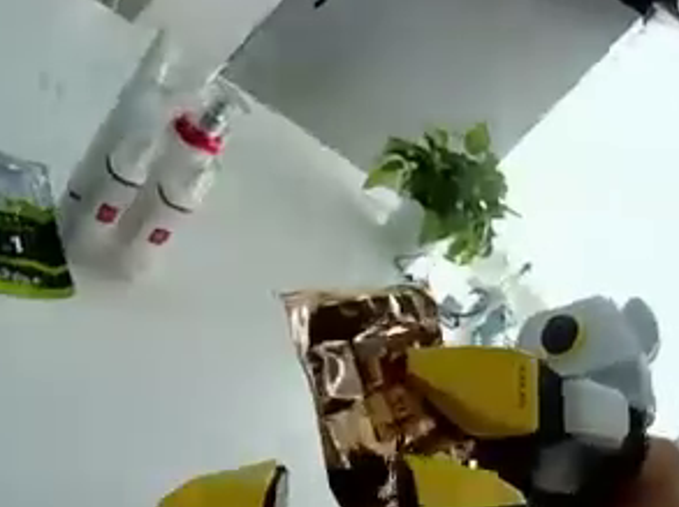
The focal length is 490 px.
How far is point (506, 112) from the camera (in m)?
2.580
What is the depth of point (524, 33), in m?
2.604
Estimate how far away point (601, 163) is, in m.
2.282
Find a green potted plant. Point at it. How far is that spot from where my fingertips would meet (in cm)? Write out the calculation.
Where the fingertips would meet: at (326, 428), depth: about 12.4 cm
Green potted plant: at (448, 174), depth: about 114.0 cm
Forward = object depth - fingertip depth = 114.0 - 12.4 = 101.6 cm
Right of the fingertips: about 27.0 cm
Down from the fingertips: about -20.6 cm
Straight-line distance = sqrt(forward^2 + right^2 + down^2) = sqrt(101.6^2 + 27.0^2 + (-20.6)^2) = 107.1 cm
